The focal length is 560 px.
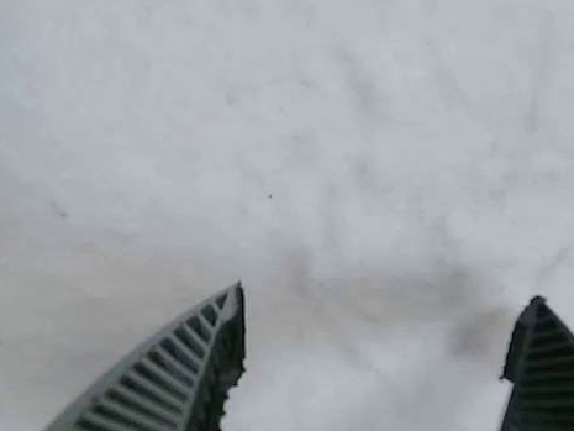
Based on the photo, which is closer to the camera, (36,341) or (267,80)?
(267,80)

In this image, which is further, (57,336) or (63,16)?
(57,336)

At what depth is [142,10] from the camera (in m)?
0.108

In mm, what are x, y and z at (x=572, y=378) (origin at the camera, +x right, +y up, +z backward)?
(47, -27, -96)

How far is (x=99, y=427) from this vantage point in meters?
0.083

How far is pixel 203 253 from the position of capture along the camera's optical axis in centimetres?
12.5

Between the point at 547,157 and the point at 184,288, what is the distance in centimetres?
8.3

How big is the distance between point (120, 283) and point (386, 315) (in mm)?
62

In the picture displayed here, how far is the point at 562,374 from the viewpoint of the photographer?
0.097 m

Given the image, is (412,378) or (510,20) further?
(412,378)

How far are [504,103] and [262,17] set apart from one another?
51 mm

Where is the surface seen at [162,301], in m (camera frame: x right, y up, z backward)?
(-0.029, -0.020, -0.129)

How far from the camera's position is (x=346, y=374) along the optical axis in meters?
0.136

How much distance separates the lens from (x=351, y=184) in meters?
0.120

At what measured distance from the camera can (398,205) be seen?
0.122 m

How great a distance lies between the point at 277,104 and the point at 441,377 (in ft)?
0.247

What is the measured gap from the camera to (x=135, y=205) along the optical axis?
122mm

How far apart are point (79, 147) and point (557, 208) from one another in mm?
102

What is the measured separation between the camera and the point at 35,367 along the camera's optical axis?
0.445ft

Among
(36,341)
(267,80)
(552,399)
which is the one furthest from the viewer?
(36,341)

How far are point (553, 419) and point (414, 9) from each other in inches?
2.97

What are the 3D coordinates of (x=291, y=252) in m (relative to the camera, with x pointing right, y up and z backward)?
(0.001, -0.008, -0.125)

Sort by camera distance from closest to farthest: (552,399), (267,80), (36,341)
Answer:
(552,399)
(267,80)
(36,341)
